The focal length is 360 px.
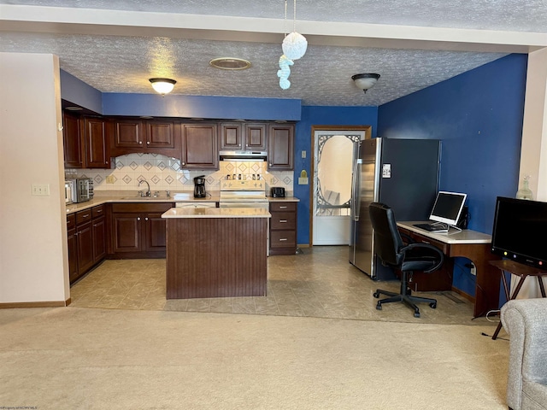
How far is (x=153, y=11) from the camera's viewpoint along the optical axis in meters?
2.40

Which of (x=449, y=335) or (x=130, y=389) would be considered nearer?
(x=130, y=389)

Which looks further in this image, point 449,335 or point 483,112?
point 483,112

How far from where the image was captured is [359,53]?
127 inches

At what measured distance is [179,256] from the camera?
363cm

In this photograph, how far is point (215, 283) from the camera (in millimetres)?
3719

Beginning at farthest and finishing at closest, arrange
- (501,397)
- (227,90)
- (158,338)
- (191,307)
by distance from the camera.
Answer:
1. (227,90)
2. (191,307)
3. (158,338)
4. (501,397)

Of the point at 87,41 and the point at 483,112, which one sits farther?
the point at 483,112

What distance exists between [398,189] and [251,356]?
266cm

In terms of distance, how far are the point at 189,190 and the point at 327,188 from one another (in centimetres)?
235

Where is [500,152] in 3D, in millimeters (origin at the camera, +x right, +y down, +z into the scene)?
(2147, -497, 3395)

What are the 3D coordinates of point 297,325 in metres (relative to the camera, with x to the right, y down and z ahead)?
(0.21, 1.05, 3.11)

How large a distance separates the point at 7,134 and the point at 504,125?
460 centimetres

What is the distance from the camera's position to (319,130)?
6.02 metres

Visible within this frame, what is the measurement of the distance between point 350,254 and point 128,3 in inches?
157

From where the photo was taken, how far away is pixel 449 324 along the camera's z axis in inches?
126

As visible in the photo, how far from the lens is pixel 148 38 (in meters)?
2.87

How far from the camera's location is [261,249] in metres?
3.72

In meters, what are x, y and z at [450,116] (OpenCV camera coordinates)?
(2.03, -1.01, 4.10)

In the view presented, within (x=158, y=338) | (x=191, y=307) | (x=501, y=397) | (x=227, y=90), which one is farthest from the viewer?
(x=227, y=90)

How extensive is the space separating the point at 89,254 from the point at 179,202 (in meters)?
1.37

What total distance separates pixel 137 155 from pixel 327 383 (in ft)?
15.3

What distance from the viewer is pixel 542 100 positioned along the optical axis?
9.50 ft
